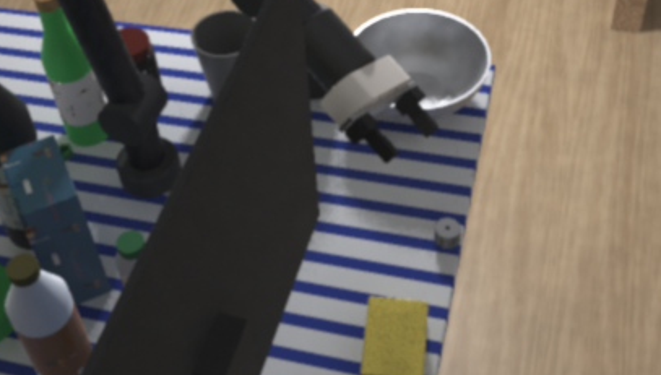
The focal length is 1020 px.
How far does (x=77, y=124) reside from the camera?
125.3cm

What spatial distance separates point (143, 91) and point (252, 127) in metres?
0.38

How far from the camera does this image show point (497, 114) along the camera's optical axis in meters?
2.28

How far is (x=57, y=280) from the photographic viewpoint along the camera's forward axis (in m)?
0.98

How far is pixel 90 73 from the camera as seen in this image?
1210 millimetres

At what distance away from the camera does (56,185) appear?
40.08 inches

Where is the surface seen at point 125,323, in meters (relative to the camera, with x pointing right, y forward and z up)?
(-0.124, 0.615, -0.083)

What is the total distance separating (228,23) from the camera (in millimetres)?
1292

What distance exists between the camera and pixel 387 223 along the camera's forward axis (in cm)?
118.8

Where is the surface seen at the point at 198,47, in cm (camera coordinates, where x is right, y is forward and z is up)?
(-16.6, 127.8, 17.7)

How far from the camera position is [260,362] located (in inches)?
37.62

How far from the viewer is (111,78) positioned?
1.09 m

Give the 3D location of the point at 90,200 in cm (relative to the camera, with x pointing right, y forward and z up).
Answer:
(-29.3, 122.9, -1.6)
